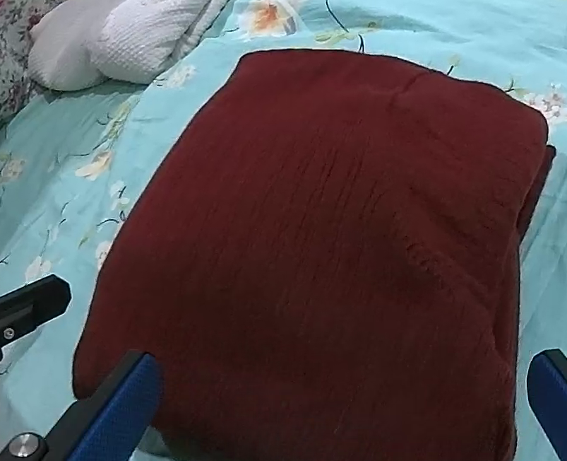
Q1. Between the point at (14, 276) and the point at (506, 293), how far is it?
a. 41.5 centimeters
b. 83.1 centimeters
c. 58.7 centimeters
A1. a. 41.5 centimeters

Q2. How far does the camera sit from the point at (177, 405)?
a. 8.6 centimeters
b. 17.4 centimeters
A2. b. 17.4 centimeters

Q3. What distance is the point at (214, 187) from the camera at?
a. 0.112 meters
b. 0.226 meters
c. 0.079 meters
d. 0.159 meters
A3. b. 0.226 meters

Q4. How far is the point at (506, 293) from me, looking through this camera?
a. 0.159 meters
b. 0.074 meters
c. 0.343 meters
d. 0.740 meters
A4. a. 0.159 meters

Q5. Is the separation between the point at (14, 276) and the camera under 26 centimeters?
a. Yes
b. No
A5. b. No

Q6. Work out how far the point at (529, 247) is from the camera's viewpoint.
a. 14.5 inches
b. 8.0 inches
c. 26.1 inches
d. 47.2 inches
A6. b. 8.0 inches

